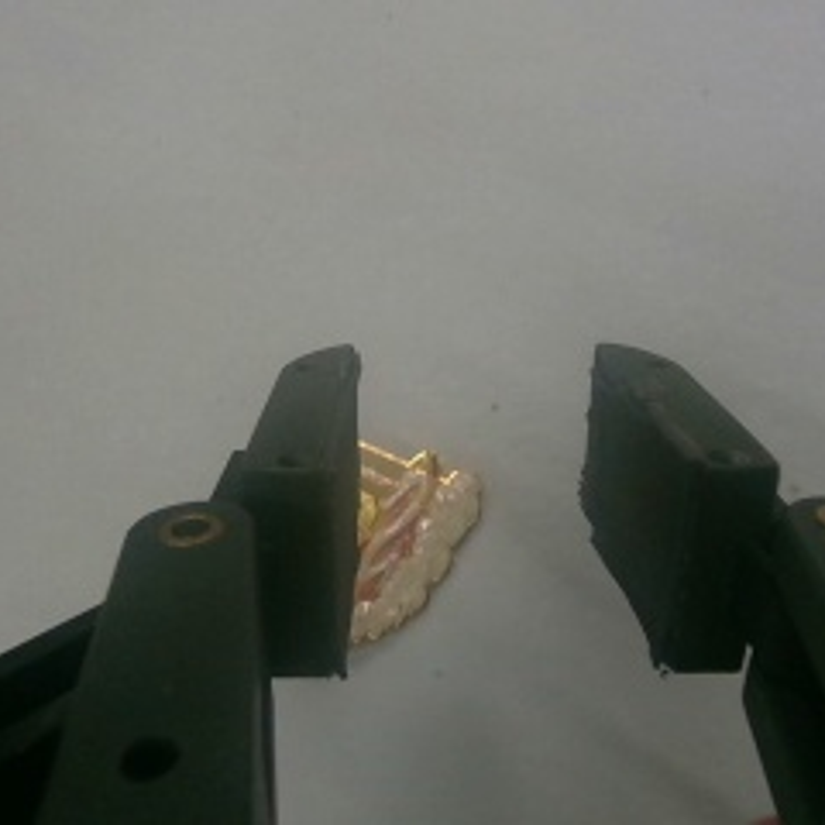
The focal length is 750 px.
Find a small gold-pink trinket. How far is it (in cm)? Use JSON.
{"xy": [417, 544], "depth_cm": 13.8}
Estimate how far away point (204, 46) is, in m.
0.213
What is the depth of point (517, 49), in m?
0.187
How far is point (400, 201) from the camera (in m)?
0.175
